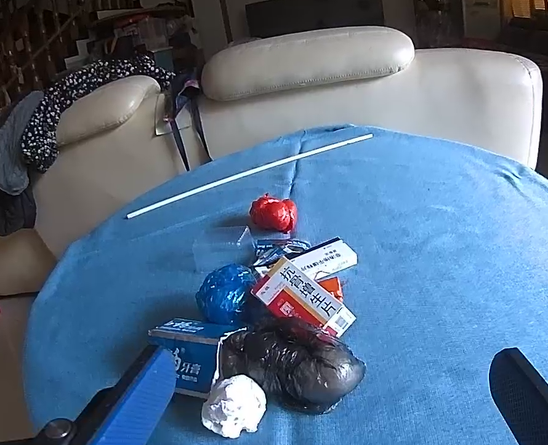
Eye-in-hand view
Prompt: From where the camera is, is the spot at 404,192 the more distant one compared to the spot at 519,14? True or false?
Response: False.

Prompt: I'm trying to figure out if the spot at 6,242 or the spot at 407,31 is closer to the camera. Which?
Response: The spot at 6,242.

Prompt: Measure the spot at 119,336 to the spot at 543,253, straight line. (Unit: m)
Response: 0.534 m.

Prompt: How far from the spot at 6,242 is the spot at 407,31? (Unit: m)
Response: 4.661 m.

Prompt: If you measured straight from the spot at 375,322 to the spot at 404,192 with a ruler, what would you get? (Unit: m)
Response: 0.285 m.

